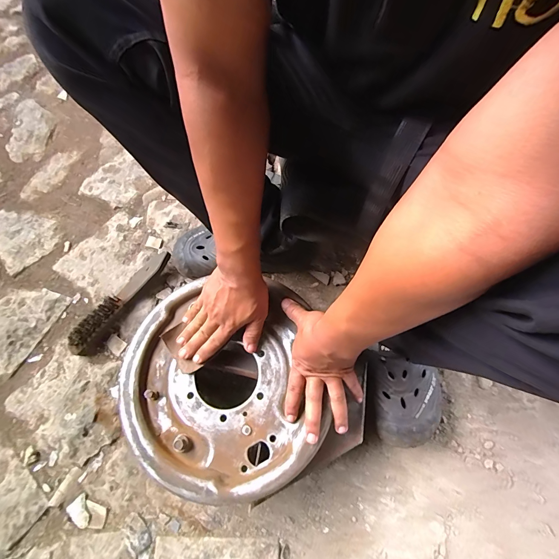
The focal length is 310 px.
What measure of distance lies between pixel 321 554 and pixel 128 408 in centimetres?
33.5

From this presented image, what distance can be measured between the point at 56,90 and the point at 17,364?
69.2 cm

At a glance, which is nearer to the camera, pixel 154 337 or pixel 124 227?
pixel 154 337

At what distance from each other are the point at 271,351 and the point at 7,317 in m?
0.50

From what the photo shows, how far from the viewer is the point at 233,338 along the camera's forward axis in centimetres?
45.5

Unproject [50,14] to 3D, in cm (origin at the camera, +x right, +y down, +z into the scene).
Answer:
(-19.7, -22.8, 27.0)

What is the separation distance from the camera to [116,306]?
0.56 m

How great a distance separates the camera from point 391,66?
0.22m

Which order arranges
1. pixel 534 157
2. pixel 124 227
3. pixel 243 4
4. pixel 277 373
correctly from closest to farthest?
pixel 534 157
pixel 243 4
pixel 277 373
pixel 124 227

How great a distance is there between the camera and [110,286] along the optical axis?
596 millimetres

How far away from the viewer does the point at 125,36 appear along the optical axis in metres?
0.28

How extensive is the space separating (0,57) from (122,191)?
62.4 centimetres

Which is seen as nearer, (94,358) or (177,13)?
(177,13)

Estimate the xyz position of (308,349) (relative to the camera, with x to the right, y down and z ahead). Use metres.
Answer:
(0.035, 0.083, 0.372)

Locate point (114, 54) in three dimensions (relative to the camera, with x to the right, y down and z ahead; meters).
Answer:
(-0.153, -0.209, 0.291)

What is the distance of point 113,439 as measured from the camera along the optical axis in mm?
504

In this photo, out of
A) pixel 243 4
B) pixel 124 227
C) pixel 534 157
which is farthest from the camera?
pixel 124 227

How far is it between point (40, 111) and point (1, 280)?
455mm

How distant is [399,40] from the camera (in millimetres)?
193

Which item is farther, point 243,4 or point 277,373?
point 277,373

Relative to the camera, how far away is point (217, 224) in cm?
35.3

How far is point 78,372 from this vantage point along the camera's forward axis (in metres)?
0.54

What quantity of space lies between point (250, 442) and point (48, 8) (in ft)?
1.62
